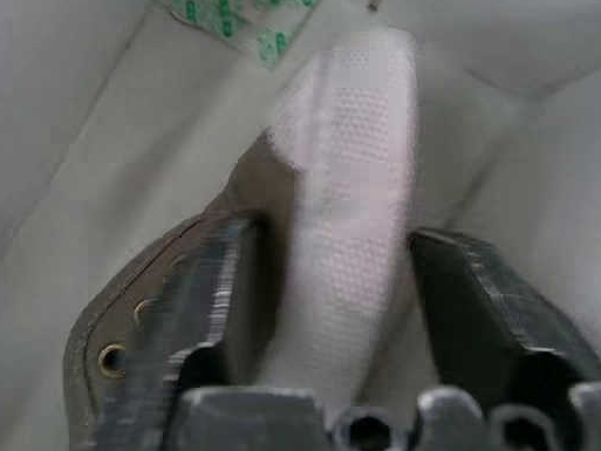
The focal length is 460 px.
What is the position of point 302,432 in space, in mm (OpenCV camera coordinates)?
(0, 24, 53)

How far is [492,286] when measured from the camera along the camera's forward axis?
0.071 meters

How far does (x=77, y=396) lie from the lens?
98 millimetres

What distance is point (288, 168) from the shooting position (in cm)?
9.3

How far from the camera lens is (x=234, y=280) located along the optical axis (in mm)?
75

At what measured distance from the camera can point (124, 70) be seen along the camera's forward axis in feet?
0.580

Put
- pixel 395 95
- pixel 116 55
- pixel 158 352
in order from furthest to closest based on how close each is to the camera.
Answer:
pixel 116 55
pixel 395 95
pixel 158 352

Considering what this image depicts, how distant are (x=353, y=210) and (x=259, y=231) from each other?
0.024 meters

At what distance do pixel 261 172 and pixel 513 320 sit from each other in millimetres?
60

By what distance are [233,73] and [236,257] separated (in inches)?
4.56

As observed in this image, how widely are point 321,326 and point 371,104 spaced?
4.4 cm

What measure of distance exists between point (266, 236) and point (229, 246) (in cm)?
1.6

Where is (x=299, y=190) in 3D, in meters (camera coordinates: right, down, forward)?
(0.000, -0.007, 0.090)

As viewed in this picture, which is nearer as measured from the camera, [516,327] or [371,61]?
[516,327]

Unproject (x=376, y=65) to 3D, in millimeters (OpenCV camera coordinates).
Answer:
(16, -33, 94)

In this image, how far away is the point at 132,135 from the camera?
0.176 m

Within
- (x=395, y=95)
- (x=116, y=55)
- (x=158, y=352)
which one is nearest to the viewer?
(x=158, y=352)

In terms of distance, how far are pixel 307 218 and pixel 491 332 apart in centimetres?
3.8

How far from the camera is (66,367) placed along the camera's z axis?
0.335 ft

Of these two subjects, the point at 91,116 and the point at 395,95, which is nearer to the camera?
the point at 395,95

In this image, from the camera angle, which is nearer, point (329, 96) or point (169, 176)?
point (329, 96)

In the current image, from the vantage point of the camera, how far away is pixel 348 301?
0.089 meters

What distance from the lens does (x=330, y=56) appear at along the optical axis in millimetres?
100
